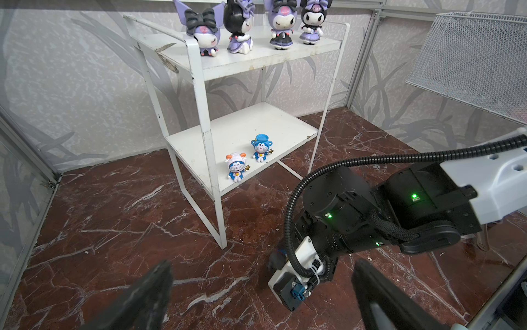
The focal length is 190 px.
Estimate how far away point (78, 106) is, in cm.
50.3
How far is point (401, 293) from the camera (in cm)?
6.8
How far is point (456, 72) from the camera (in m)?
0.57
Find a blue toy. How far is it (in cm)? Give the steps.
Pixel: (260, 142)
Opposite edges: (253, 140), (267, 154)
Span in pixels = sqrt((267 - 253)^2 + (154 - 140)^2) = 20 px
Actual span ≈ 3.6 cm
Distance from the camera = focal length * actual span / span in pixels = 190 * 3.6 / 20 = 34.2 cm
